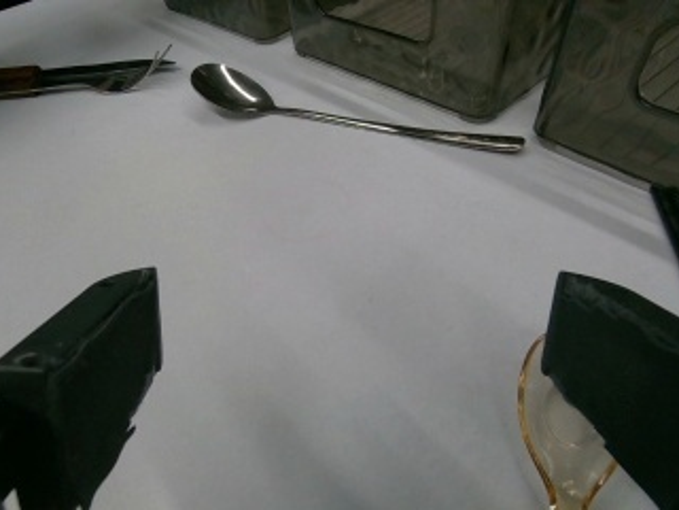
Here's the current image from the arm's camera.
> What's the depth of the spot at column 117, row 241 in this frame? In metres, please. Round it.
It's about 0.20 m away.
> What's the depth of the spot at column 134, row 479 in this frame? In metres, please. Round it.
It's about 0.13 m away.
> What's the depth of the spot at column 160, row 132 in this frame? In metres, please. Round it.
It's about 0.26 m away.
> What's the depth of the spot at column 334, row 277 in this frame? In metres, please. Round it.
It's about 0.18 m away.
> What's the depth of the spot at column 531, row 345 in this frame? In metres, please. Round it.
It's about 0.15 m away.
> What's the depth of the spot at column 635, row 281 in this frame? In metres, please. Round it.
It's about 0.17 m away.
